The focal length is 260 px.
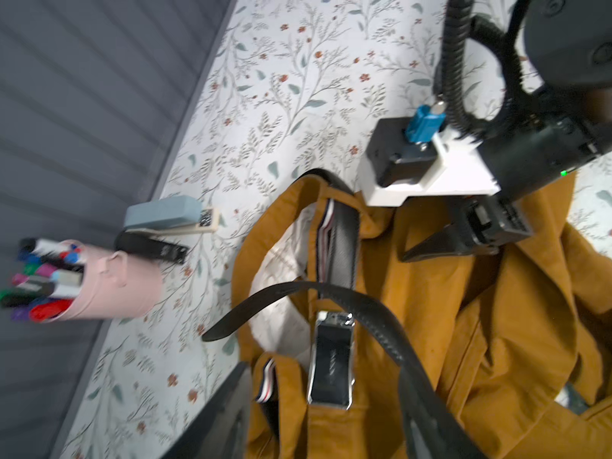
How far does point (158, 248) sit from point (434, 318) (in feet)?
1.280

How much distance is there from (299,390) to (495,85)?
1.495ft

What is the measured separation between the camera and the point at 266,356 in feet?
0.865

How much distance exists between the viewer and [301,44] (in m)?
0.488

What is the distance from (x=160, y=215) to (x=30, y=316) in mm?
167

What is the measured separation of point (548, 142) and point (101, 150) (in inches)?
21.08

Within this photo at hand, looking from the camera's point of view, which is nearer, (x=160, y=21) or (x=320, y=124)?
(x=320, y=124)

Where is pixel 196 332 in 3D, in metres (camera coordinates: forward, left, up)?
(0.394, 0.161, -0.144)

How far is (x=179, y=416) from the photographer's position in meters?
0.367

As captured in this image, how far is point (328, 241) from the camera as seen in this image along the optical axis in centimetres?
29.6

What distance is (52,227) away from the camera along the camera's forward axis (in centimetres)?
38.0

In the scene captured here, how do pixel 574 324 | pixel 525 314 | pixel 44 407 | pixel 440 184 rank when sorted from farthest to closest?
pixel 44 407, pixel 525 314, pixel 574 324, pixel 440 184

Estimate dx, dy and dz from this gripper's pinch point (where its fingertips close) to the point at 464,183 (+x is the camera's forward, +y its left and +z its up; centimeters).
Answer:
(6.9, -9.8, 7.9)

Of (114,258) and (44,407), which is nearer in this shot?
(114,258)

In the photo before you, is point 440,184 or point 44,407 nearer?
point 440,184

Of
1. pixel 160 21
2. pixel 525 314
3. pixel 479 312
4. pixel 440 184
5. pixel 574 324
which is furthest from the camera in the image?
pixel 160 21

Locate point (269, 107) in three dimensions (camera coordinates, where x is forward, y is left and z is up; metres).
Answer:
(0.470, 0.064, 0.206)

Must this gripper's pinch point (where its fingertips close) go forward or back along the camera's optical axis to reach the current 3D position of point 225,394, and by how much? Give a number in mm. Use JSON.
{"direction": "back", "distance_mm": 17}

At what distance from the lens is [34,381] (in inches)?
15.39

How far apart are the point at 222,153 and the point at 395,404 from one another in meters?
0.436

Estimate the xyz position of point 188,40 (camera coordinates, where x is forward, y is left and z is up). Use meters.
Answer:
(0.515, 0.225, 0.343)

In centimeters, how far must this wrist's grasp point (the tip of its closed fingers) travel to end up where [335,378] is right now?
17.1

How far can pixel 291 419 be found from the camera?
9.24 inches

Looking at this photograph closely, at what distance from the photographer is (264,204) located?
1.377ft

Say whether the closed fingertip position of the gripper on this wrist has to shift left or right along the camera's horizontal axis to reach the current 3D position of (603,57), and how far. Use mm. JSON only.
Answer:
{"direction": "right", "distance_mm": 106}

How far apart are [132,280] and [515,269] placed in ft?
1.587

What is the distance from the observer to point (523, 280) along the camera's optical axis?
24.5cm
